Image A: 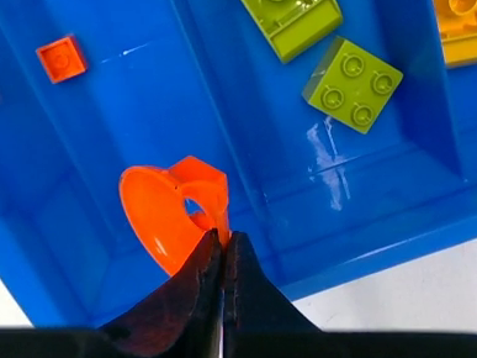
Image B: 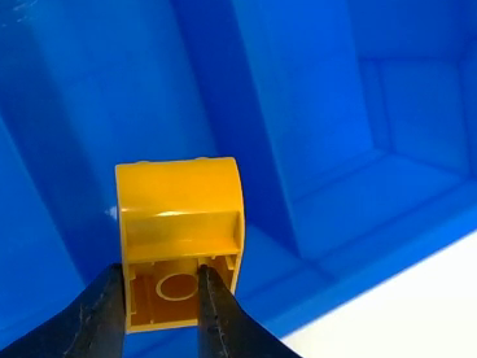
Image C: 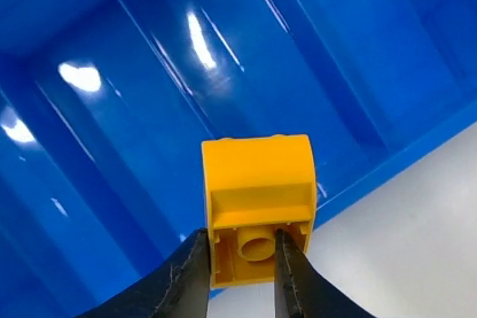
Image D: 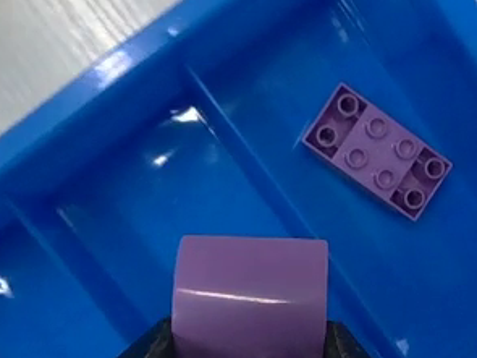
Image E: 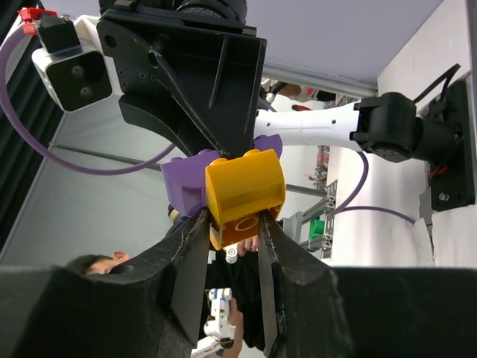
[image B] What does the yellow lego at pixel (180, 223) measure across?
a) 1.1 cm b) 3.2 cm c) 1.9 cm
b)
